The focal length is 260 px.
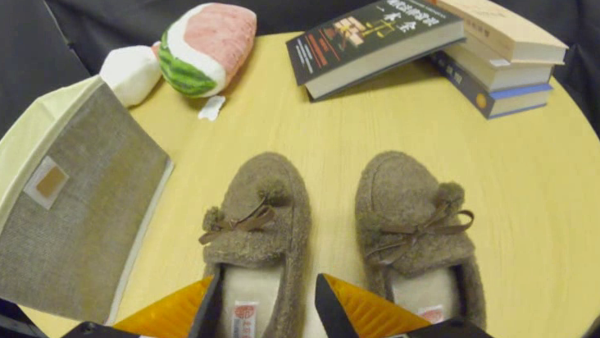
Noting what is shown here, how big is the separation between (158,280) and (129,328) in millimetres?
197

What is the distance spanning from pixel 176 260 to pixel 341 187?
0.20m

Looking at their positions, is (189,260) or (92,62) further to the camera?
(92,62)

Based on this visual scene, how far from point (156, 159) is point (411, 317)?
1.075 feet

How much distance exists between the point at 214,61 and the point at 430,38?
0.32 m

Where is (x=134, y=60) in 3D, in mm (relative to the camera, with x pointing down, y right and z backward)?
(-244, -321, -400)

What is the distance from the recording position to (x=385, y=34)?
0.31 metres

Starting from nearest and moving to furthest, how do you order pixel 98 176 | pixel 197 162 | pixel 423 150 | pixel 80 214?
1. pixel 80 214
2. pixel 98 176
3. pixel 423 150
4. pixel 197 162

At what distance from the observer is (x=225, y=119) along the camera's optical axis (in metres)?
0.38

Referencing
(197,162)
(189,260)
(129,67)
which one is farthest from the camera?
(129,67)

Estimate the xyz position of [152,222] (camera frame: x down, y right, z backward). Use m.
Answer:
(0.078, -0.179, -0.281)

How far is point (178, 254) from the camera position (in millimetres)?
247

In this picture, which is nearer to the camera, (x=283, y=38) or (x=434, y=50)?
(x=434, y=50)

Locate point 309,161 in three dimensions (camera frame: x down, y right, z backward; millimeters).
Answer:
(-10, 11, -299)

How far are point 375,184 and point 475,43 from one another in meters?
0.30

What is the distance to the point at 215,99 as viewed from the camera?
1.322ft

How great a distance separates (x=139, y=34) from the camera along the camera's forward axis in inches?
24.82

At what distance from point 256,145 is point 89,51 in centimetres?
94.9

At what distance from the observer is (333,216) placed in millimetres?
248

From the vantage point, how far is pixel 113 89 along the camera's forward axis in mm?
383

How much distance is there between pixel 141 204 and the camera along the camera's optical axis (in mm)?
273

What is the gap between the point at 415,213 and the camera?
0.517ft

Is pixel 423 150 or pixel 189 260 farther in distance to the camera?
pixel 423 150
